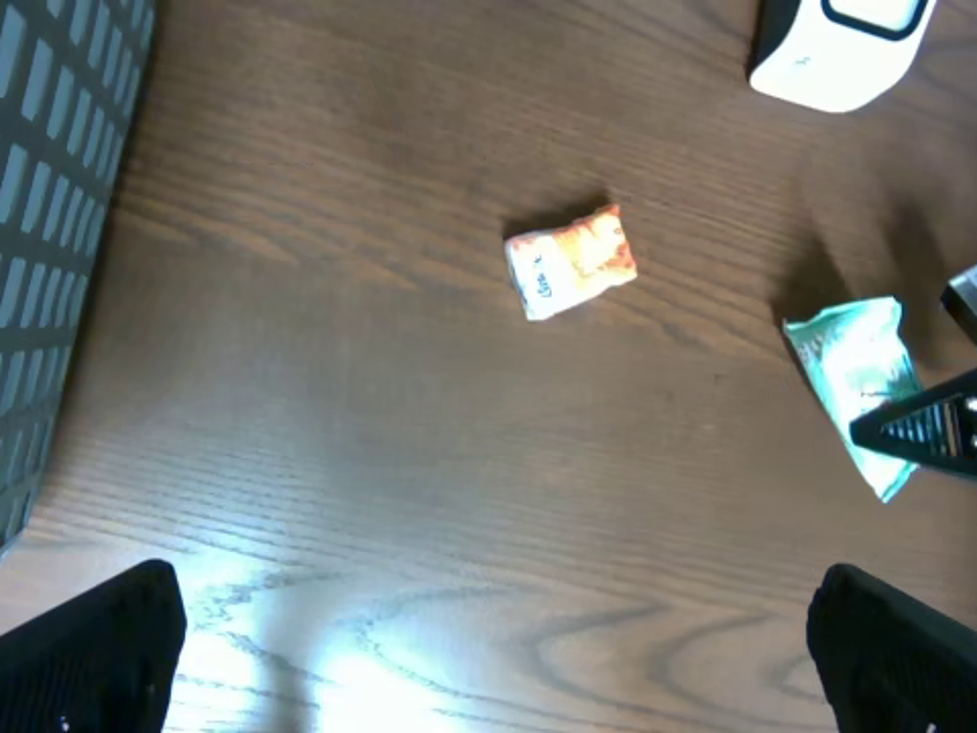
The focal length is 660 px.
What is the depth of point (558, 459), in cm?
43.7
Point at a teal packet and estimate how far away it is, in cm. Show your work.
Pixel: (849, 349)
Edges: (829, 415), (912, 372)
Size in pixels = √((912 − 829)² + (415 − 372)²) = 93 px
Physical size ≈ 6.1 cm
Depth = focal length × physical size ÷ size in pixels = 660 × 6.1 ÷ 93 = 43.3 cm
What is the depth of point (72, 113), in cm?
25.5
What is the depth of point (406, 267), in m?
0.413
